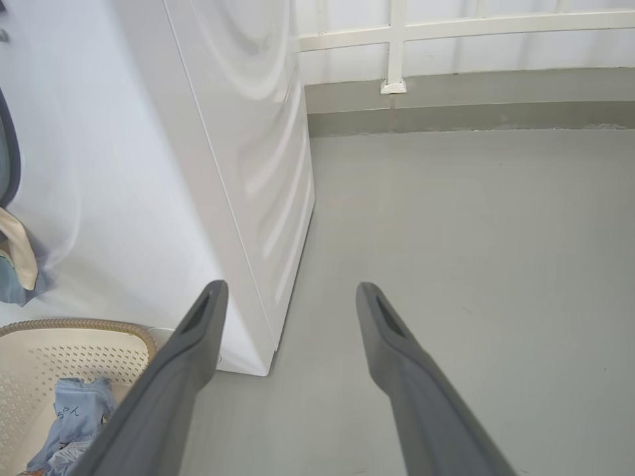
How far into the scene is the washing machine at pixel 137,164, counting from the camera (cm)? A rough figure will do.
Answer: approximately 20 centimeters
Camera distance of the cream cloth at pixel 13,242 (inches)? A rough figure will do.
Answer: approximately 11 inches
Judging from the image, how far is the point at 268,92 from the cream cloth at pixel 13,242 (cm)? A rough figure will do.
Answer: approximately 30 centimeters
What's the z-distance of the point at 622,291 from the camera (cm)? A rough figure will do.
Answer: approximately 46 centimeters
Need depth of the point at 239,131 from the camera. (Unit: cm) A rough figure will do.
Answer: approximately 28 centimeters
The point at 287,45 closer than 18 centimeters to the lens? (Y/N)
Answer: N
